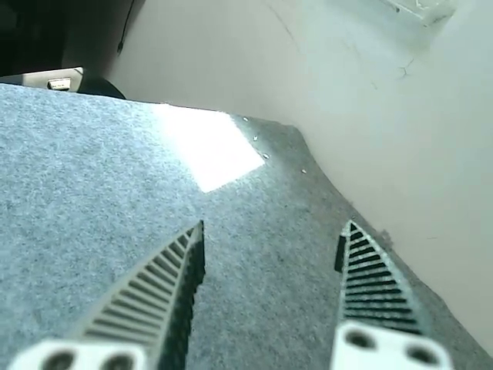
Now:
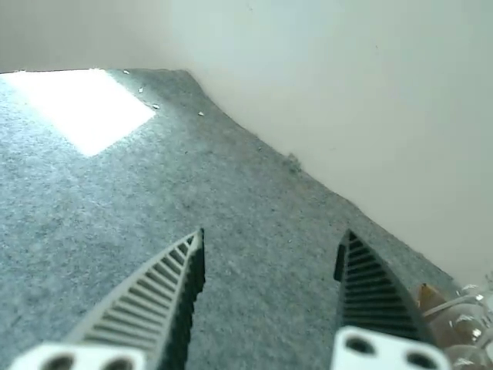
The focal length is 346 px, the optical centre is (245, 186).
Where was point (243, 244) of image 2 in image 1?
[327, 312]
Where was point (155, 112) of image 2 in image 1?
[264, 162]
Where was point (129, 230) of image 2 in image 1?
[230, 269]
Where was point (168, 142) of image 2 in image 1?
[271, 193]
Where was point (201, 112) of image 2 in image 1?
[304, 170]
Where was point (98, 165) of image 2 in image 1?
[213, 201]
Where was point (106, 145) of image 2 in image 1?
[221, 183]
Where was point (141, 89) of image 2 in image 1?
[255, 138]
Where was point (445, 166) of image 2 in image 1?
out of view
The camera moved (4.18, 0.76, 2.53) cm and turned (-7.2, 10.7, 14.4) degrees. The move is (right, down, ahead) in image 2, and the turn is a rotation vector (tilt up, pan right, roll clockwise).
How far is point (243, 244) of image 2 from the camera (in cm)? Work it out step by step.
In image 1: (327, 312)
Lens distortion: small
Without the rotation = (327, 312) rotated by (7.2, -10.7, -14.4) degrees = (281, 247)
Parallax in x = 281 - 243 = 38 px
Pixels from centre = 281 - 245 = 36 px
Depth = (focal length * move right - pixels from centre * move ahead) / parallax = (346 * 4.18 - 36 * 2.53) / 38 = (1446.28 - 91.08) / 38 = 1355.2 / 38 = 35.7 cm
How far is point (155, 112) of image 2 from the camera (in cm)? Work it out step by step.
In image 1: (264, 162)
Lens distortion: small
Without the rotation = (264, 162) rotated by (7.2, -10.7, -14.4) degrees = (187, 122)
Parallax in x = 187 - 155 = 32 px
Pixels from centre = 187 - 245 = -58 px
Depth = (focal length * move right - pixels from centre * move ahead) / parallax = (346 * 4.18 - (-58) * 2.53) / 32 = (1446.28 - (-146.74)) / 32 = 1593.02 / 32 = 49.8 cm
